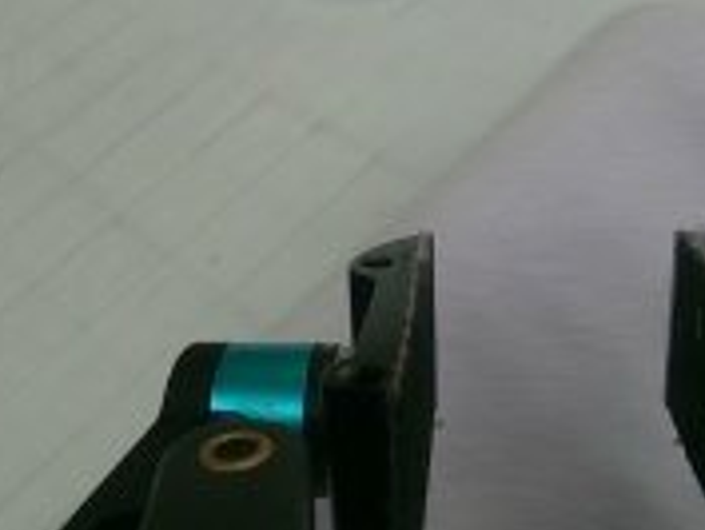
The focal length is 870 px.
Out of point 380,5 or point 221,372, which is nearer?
point 221,372

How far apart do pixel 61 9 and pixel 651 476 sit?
0.698 ft

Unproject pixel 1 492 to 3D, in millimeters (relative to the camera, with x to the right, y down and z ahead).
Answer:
(-66, 43, 174)

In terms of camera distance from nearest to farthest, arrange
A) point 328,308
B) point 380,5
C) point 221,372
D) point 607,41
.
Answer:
point 221,372
point 328,308
point 607,41
point 380,5

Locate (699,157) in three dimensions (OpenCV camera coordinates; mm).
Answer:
(77, -24, 183)

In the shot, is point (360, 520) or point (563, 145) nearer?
point (360, 520)

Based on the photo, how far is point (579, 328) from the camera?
16.5 cm

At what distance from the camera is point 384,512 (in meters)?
0.07

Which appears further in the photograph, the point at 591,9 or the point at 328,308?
the point at 591,9

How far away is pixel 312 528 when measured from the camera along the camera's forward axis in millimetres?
62

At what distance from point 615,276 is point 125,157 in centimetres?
12.3

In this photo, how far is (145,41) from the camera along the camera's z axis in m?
0.25

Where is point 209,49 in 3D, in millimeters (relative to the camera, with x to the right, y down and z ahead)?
(-37, -58, 240)

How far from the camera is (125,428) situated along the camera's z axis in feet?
0.58

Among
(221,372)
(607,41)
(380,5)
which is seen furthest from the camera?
(380,5)

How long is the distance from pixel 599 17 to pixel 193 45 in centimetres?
10.9

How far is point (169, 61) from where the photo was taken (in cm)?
24.1

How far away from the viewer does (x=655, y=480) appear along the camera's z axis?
145 millimetres

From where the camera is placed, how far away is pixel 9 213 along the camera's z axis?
21.9 cm

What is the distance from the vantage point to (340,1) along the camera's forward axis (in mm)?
241

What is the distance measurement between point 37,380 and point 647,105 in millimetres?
146

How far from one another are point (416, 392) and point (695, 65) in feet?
0.49

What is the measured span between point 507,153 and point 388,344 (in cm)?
12.7
